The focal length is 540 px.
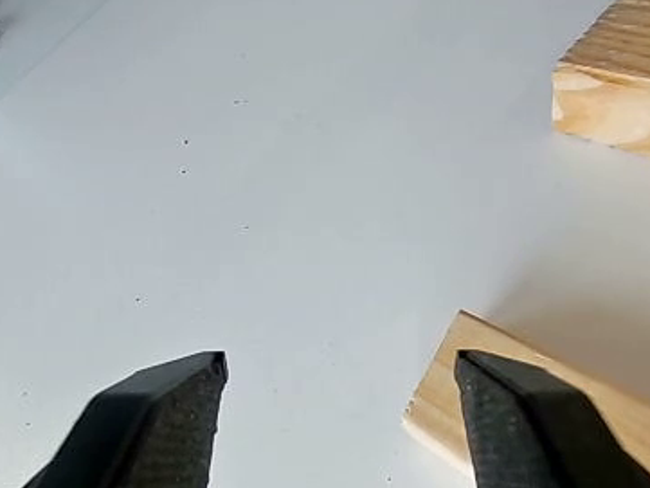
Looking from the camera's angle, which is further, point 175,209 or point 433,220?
point 175,209

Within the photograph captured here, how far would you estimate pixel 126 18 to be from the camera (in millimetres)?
423

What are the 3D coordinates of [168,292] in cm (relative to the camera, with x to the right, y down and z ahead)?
(-6.6, 2.1, 22.8)

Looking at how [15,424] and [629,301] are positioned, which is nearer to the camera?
[629,301]

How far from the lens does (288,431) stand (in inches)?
6.49

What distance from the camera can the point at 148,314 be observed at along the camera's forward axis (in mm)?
225

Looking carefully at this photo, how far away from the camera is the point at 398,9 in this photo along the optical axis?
0.28 m

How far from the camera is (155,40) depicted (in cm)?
38.1

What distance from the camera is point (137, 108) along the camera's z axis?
335 millimetres

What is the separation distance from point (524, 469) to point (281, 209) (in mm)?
174

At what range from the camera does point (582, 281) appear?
0.511 feet

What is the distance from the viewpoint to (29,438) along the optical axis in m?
0.21

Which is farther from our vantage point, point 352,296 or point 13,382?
point 13,382

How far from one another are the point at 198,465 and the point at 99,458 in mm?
24

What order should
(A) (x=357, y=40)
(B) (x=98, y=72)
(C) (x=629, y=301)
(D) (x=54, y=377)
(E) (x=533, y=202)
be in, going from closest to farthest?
(C) (x=629, y=301), (E) (x=533, y=202), (D) (x=54, y=377), (A) (x=357, y=40), (B) (x=98, y=72)

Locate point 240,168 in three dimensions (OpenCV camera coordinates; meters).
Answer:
(-0.039, -0.034, 0.260)

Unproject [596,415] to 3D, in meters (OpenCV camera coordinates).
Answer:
(0.035, 0.022, 0.068)

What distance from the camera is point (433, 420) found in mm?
137

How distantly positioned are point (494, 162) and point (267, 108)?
0.12 meters

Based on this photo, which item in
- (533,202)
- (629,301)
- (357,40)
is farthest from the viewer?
(357,40)

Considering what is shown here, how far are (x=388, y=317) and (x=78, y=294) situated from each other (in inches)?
6.10

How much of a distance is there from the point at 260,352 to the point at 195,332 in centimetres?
3.3

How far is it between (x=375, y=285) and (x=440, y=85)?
0.10 meters
